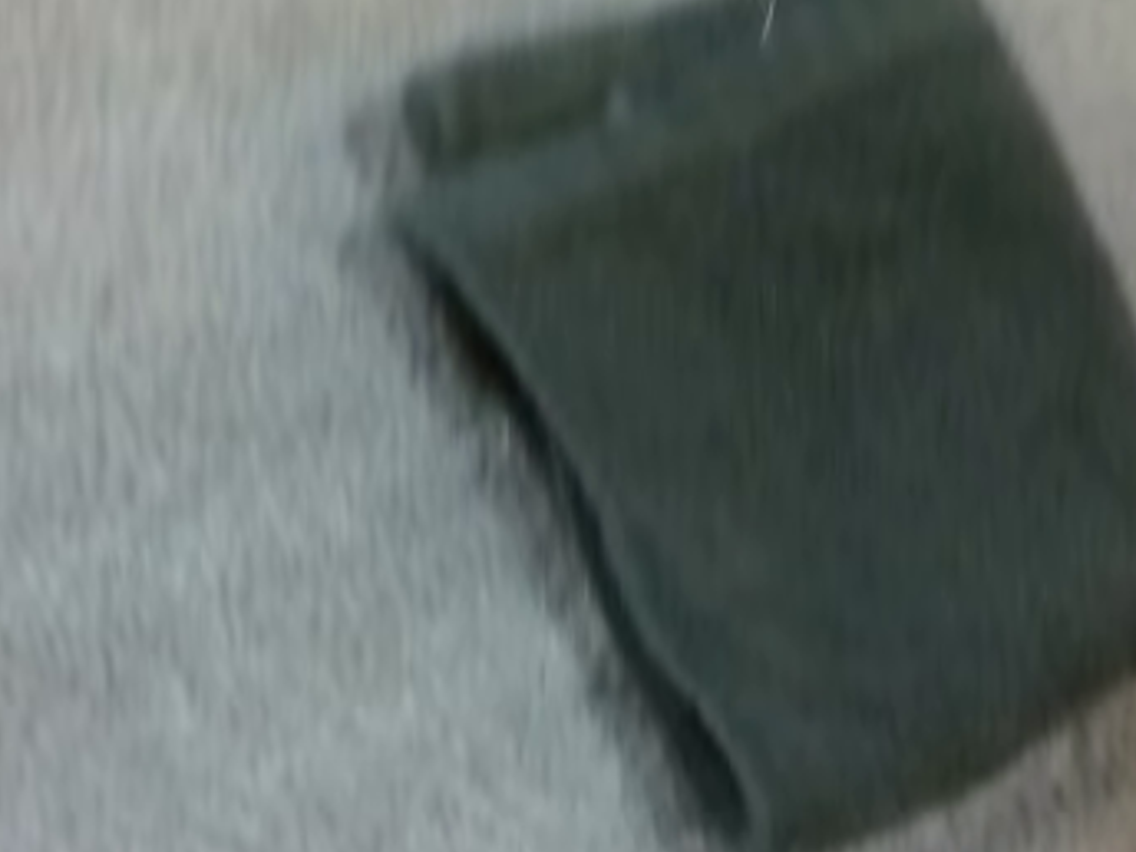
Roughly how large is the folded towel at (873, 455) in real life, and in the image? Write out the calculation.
Actual size ≈ 15.0 cm
Edge pixels: (635, 16), (1028, 742)
Size in pixels = √((1028 − 635)² + (742 − 16)²) = 826 px
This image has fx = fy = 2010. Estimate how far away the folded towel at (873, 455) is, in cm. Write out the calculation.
Depth = focal length × actual size / size in pixels = 2010 × 15.0 / 826 = 36.5 cm
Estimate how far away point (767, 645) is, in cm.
33.9
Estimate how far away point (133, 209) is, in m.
0.301
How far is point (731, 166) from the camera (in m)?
0.368
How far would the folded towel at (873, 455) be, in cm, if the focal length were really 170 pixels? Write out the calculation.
Depth = focal length × actual size / size in pixels = 170 × 15.0 / 826 = 3.1 cm
